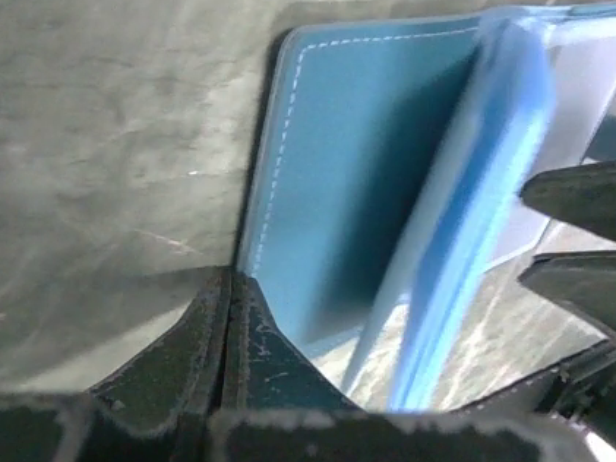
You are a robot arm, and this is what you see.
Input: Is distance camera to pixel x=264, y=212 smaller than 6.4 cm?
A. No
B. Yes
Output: A
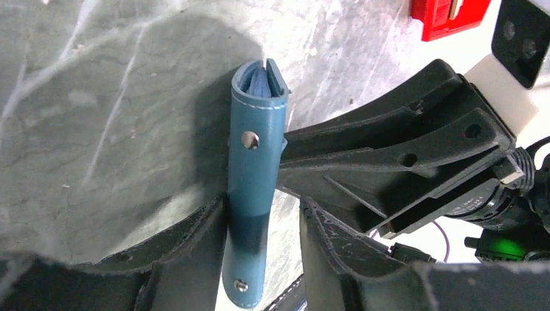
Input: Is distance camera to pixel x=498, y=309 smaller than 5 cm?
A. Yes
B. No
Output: A
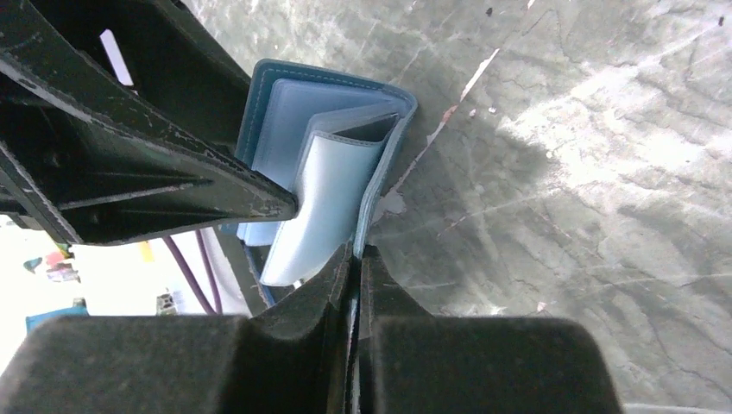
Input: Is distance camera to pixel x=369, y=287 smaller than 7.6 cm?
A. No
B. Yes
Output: A
